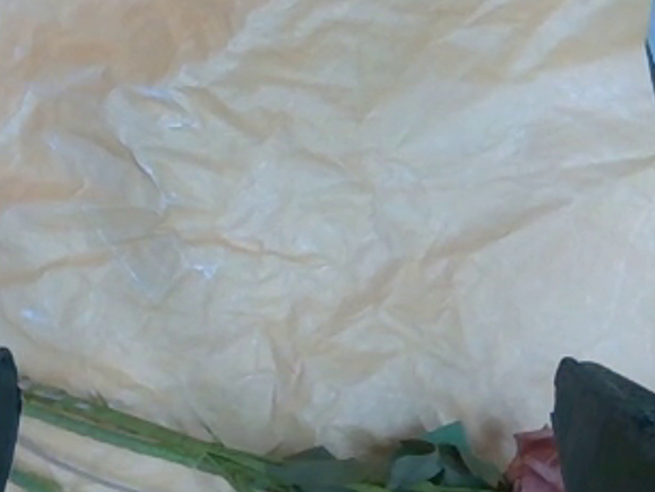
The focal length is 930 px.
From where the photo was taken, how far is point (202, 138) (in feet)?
1.099

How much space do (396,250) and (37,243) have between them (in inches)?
5.32

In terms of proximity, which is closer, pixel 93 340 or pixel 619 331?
pixel 93 340

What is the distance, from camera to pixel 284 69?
0.335 m

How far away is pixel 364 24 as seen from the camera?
0.339 metres

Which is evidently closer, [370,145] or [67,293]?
[67,293]

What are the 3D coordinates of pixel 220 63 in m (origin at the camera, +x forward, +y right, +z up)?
(0.326, -0.038, 0.064)

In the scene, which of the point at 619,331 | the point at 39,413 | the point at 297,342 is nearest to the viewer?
the point at 39,413

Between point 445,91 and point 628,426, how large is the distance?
260 mm

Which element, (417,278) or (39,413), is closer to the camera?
(39,413)

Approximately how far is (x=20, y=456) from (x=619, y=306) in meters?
0.240

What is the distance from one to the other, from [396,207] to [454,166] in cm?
2.9

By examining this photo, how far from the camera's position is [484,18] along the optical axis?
35.7 centimetres

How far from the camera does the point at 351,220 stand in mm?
359

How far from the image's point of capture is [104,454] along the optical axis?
0.332 metres

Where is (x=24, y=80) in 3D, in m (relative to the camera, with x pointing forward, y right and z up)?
(0.335, -0.111, 0.060)

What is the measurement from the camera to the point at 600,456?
126 millimetres

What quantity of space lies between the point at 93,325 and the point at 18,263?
3.5 centimetres

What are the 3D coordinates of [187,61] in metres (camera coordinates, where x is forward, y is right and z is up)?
(0.324, -0.049, 0.065)

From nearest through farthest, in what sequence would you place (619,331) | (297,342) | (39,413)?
(39,413), (297,342), (619,331)

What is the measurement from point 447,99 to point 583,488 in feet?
0.817

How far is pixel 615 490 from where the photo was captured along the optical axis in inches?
4.77

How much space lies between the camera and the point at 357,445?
352 millimetres
